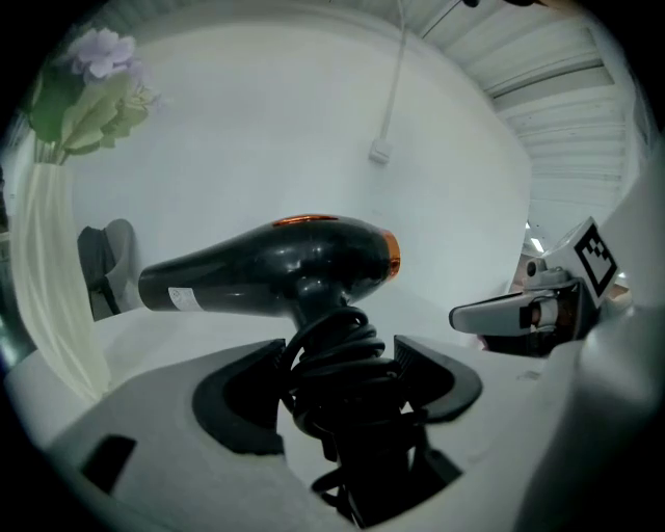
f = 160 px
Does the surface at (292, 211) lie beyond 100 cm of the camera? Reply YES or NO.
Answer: NO
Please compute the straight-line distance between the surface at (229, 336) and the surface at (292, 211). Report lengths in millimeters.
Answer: 672 mm
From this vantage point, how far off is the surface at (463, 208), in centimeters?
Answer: 77.9 cm
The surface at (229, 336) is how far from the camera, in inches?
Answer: 25.6 in
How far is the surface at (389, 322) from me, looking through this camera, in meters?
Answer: 0.854 m
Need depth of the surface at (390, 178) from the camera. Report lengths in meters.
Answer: 0.645 m
